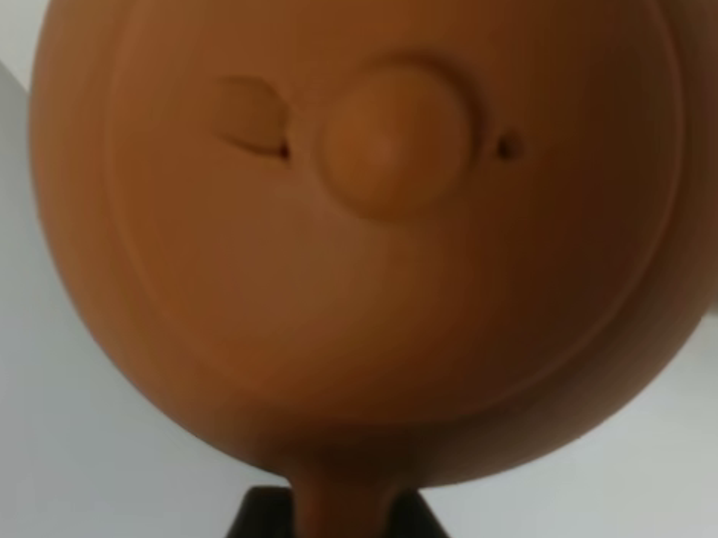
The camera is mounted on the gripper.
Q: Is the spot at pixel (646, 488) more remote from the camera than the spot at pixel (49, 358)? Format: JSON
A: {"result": false}
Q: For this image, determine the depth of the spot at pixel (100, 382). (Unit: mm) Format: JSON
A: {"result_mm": 471}
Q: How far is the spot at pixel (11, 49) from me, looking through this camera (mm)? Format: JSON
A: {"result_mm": 482}
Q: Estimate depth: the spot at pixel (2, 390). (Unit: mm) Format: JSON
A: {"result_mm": 454}
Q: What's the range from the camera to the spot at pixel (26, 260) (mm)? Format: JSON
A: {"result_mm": 476}
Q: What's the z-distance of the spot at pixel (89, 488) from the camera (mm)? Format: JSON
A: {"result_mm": 455}
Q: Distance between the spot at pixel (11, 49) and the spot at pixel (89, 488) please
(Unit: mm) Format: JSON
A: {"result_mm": 230}
